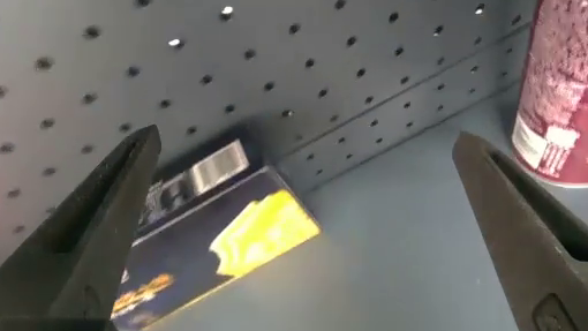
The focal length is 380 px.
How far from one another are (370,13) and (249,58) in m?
0.065

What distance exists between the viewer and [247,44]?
0.601 ft

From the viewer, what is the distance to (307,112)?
233 mm

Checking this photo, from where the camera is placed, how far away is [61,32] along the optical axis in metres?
0.149

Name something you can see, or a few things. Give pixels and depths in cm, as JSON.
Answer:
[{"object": "blue cracker box", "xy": [220, 234], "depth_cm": 22.2}]

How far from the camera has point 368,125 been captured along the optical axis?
0.263 m

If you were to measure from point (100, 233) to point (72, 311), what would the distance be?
1.8cm

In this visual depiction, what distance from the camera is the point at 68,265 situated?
73mm

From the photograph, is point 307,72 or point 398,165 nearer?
point 307,72

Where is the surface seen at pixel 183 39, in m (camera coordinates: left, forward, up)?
(0.050, 0.170, 0.057)

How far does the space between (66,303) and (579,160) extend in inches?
10.47

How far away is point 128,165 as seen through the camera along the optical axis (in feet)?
0.330

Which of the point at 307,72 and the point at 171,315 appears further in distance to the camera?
the point at 171,315

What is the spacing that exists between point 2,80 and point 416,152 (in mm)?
254

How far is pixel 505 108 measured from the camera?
0.284 meters

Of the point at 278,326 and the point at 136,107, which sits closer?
the point at 136,107

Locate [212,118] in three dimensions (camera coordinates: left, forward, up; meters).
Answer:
(0.045, 0.211, 0.026)

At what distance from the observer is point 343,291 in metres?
0.255
